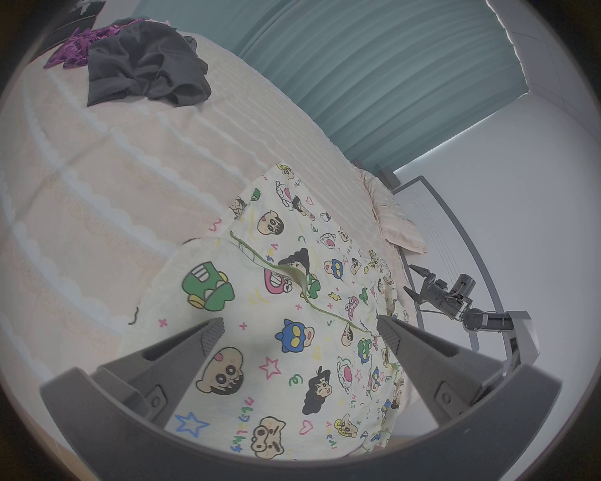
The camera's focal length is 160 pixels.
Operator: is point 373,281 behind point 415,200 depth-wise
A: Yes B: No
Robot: B
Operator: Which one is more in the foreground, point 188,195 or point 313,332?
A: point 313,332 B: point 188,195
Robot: B
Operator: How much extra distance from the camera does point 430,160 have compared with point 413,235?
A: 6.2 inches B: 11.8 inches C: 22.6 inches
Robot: B
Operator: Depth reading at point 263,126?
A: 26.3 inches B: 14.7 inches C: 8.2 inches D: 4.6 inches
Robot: B
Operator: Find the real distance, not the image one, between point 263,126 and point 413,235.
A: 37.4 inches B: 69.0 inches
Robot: A
